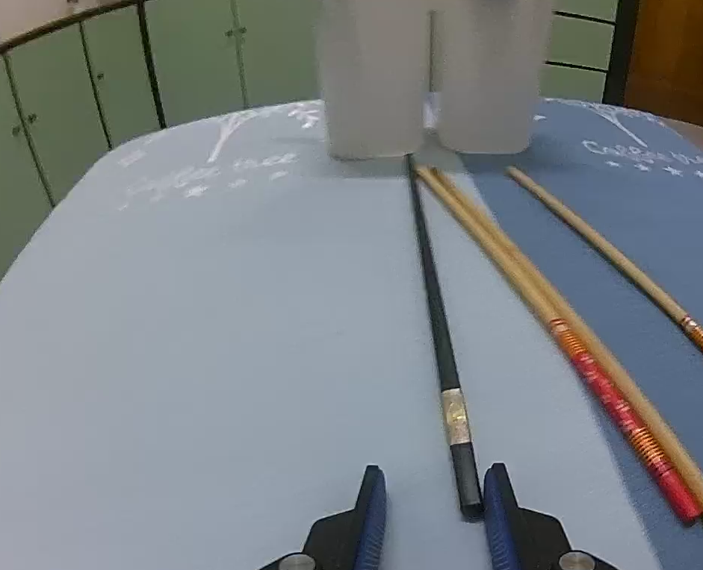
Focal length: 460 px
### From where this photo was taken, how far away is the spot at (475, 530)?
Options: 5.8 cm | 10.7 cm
10.7 cm

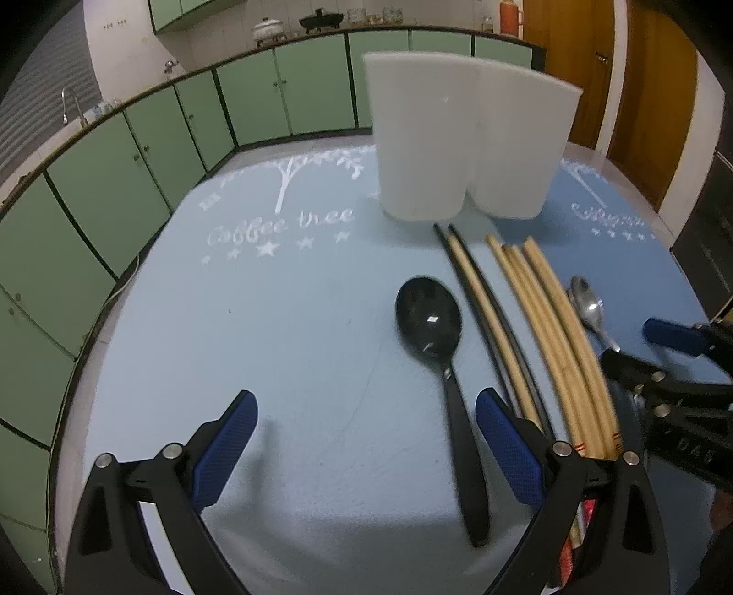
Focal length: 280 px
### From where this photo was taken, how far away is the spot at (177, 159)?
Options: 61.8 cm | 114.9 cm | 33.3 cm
114.9 cm

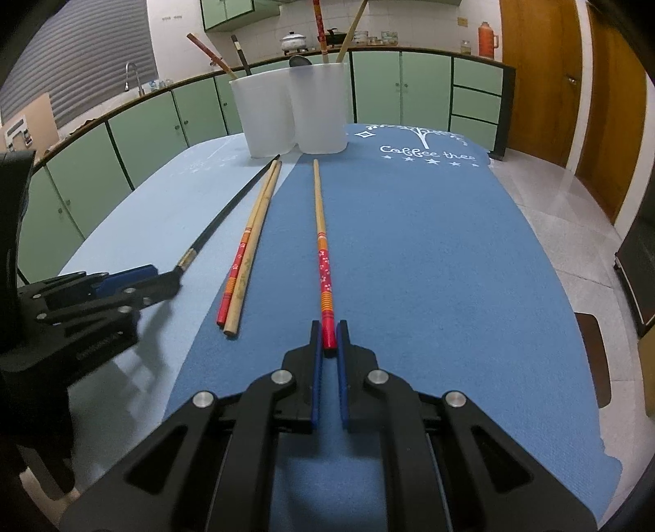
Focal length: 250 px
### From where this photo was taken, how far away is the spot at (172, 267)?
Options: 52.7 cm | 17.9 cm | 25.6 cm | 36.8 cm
17.9 cm

